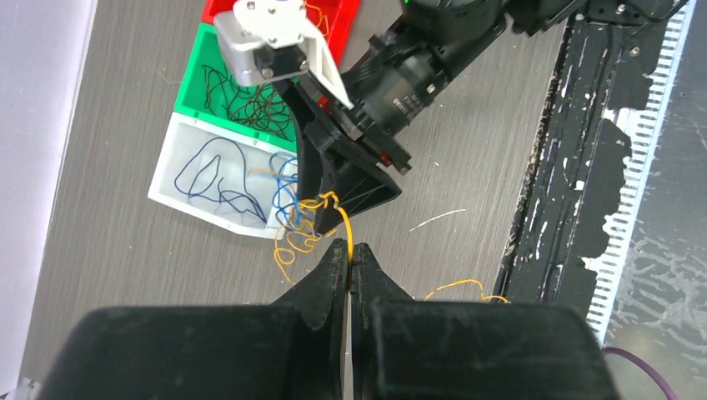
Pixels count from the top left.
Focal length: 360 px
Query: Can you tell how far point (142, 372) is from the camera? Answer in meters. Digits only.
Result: 0.03
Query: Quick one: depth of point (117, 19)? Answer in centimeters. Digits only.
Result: 57
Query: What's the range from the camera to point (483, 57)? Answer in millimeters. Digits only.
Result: 480
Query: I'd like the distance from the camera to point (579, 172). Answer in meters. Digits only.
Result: 0.46
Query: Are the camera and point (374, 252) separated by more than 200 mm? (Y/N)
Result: Y.
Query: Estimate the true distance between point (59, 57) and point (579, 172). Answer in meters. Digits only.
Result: 0.79
